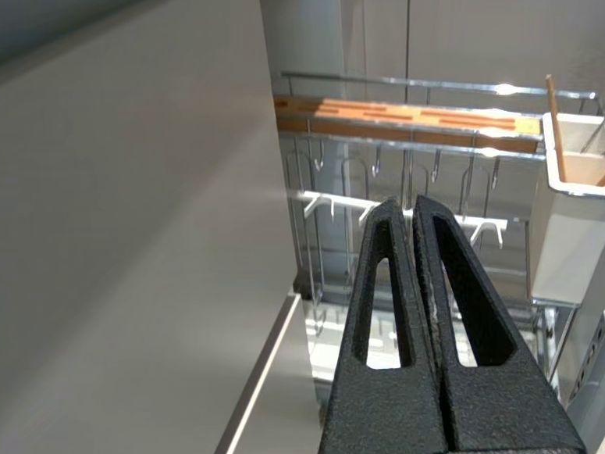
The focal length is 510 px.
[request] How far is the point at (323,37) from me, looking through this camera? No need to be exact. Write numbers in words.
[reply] seventy-one centimetres
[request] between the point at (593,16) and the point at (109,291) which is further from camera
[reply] the point at (593,16)
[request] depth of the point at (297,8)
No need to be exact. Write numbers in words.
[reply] seventy centimetres
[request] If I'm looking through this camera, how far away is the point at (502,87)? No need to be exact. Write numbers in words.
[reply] seventy-five centimetres
